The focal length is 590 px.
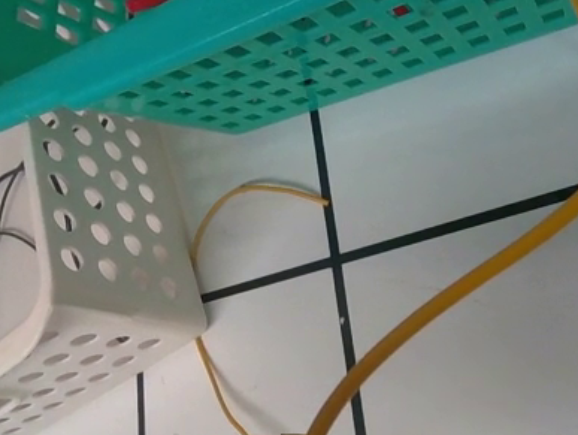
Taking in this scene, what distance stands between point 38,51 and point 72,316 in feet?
0.30

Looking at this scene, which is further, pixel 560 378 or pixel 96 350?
pixel 96 350

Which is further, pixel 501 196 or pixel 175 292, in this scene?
pixel 175 292

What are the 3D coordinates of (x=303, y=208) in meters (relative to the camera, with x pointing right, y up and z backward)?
(0.006, 0.003, -0.228)

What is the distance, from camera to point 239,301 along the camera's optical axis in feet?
0.76

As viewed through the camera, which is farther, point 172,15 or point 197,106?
point 197,106

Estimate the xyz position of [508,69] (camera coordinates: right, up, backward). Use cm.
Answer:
(7.2, 4.9, -20.0)

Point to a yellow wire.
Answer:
[465, 281]

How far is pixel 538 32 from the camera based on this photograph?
0.19 m

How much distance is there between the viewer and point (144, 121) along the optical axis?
27.1 centimetres

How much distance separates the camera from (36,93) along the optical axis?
15.4 centimetres

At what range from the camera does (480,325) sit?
18.1 centimetres

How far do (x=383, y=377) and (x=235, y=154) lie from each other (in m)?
0.11

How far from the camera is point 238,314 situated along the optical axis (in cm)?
23.1

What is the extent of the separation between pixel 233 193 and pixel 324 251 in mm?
52

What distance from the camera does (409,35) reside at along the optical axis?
0.567ft

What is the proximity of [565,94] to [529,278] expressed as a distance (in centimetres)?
5.9

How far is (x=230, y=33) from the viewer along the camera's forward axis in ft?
0.41
